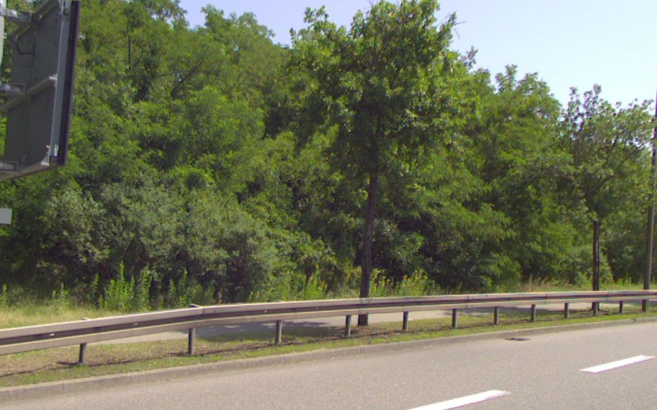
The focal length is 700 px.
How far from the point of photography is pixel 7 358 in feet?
29.4

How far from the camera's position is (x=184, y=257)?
18669 millimetres

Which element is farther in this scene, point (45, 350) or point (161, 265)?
point (161, 265)

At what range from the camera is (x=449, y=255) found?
28079mm

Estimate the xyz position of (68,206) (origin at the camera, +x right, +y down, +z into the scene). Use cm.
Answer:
(-631, -1, 1643)

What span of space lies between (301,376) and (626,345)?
8157mm

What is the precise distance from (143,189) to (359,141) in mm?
6752

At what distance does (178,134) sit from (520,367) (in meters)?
12.4

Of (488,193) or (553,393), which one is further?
(488,193)

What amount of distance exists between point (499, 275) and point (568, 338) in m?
14.0

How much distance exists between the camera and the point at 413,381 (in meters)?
9.56

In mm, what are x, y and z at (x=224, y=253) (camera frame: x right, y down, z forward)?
(-2609, 1150, 17392)

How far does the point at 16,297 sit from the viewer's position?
16.3 m

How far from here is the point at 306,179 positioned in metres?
26.4

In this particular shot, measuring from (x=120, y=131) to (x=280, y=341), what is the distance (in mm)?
9473

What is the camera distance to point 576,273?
39600mm

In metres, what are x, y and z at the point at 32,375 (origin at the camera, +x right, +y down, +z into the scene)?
(-3.58, 1.97, 8.00)

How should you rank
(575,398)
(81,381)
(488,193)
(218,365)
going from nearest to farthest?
(81,381) → (575,398) → (218,365) → (488,193)

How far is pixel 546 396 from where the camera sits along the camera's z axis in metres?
8.87

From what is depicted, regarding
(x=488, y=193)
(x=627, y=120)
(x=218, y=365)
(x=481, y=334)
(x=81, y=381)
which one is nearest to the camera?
(x=81, y=381)

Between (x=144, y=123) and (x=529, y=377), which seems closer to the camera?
(x=529, y=377)

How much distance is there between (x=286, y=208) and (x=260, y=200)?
1.03m

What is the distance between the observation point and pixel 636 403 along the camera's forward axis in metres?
8.61
